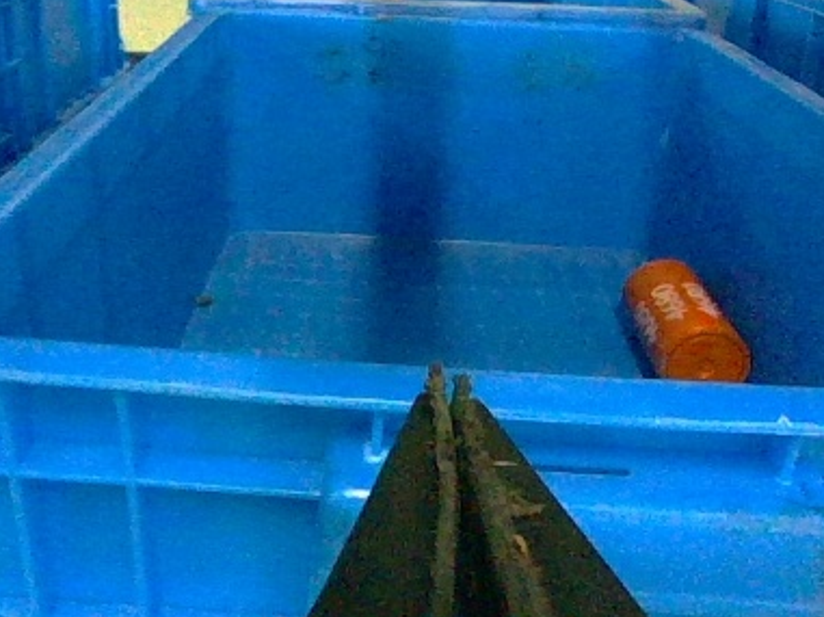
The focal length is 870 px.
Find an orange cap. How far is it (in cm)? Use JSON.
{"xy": [686, 319], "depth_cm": 43.4}
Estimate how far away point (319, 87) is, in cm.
57.3
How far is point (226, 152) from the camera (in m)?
0.583
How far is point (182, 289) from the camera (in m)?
0.477
